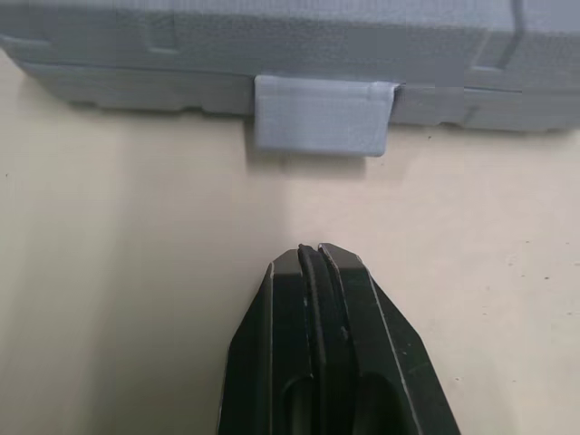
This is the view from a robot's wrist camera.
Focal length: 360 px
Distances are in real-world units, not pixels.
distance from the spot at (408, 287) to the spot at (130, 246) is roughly 0.08 m
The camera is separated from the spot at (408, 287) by 0.10 m.
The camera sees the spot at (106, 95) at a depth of 0.10 m.
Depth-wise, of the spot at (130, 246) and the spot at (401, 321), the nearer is the spot at (401, 321).
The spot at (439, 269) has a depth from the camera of 0.10 m.
